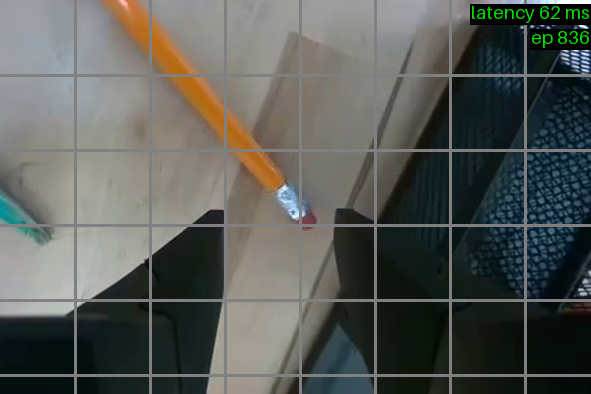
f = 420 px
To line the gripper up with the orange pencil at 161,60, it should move 3.7 centimeters to the left and 4.0 centimeters up.
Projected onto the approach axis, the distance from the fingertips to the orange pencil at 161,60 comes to 3.5 centimeters.
